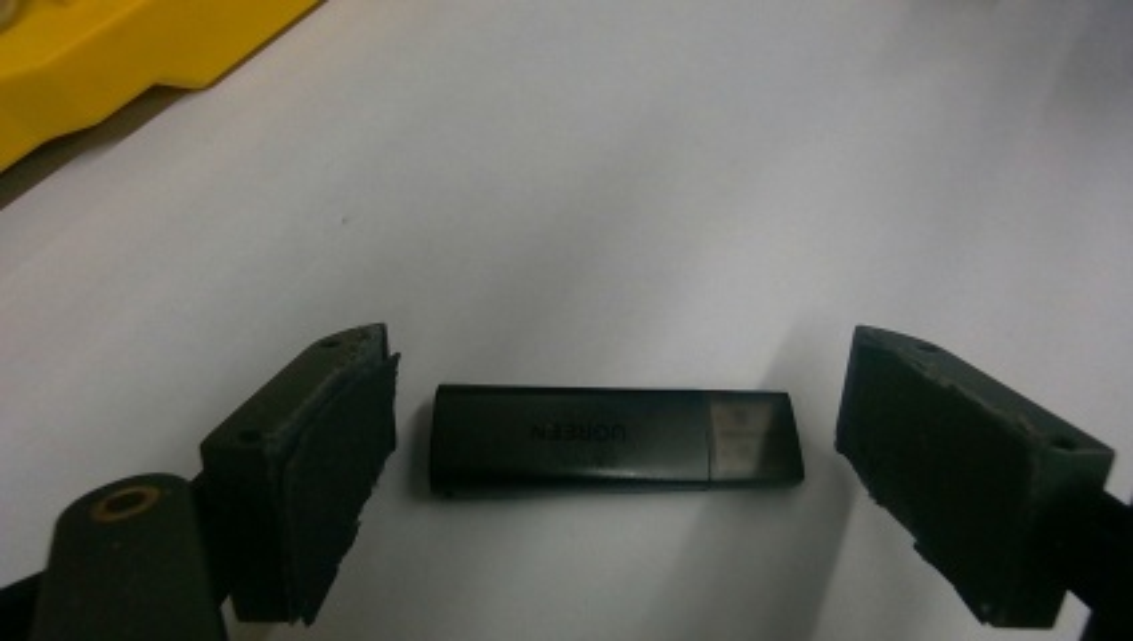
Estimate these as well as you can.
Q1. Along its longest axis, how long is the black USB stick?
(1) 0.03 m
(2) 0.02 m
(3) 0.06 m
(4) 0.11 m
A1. 3

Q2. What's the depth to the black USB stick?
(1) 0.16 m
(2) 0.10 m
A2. 2

